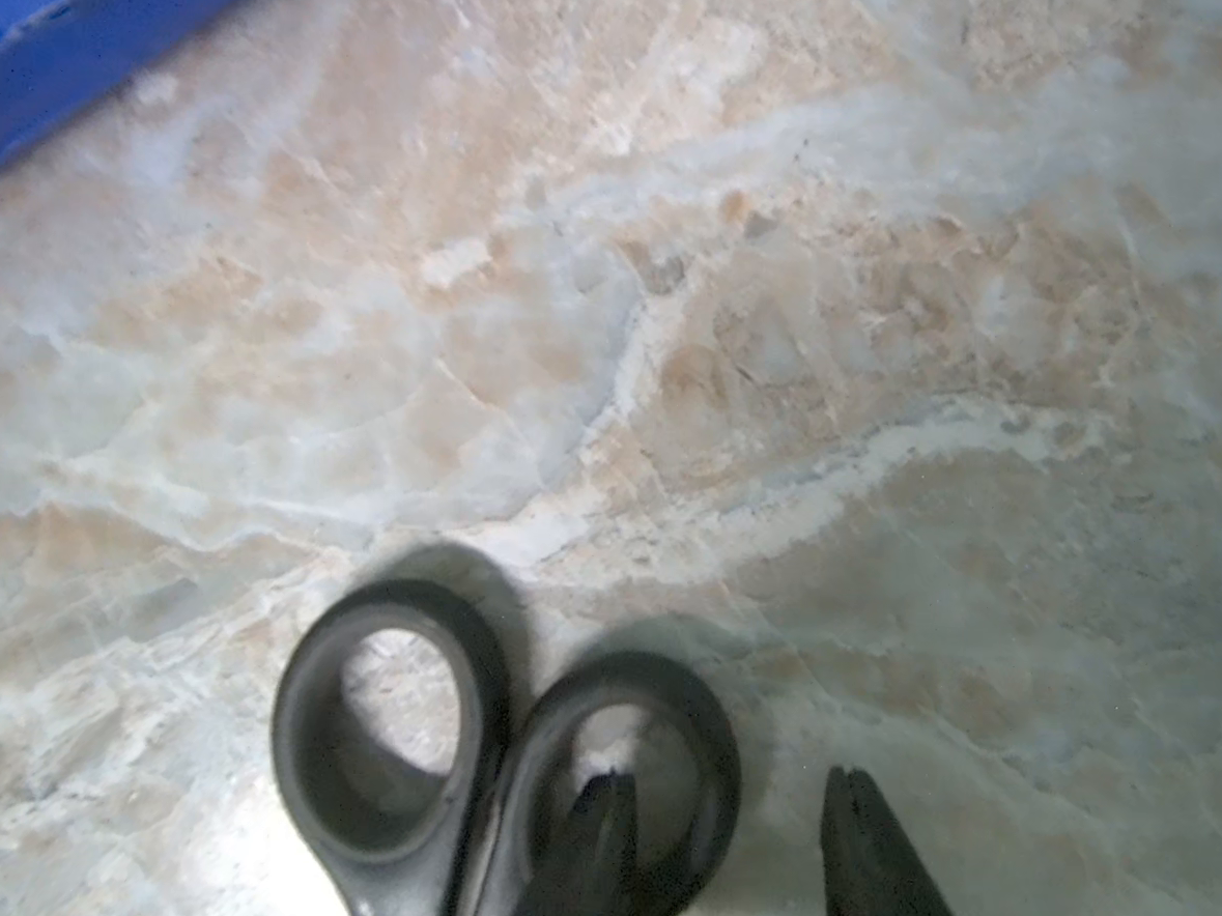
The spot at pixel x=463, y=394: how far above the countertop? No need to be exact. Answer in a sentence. It's 0.00 m up.
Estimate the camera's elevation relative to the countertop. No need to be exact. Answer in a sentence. The camera is at 0.10 m.
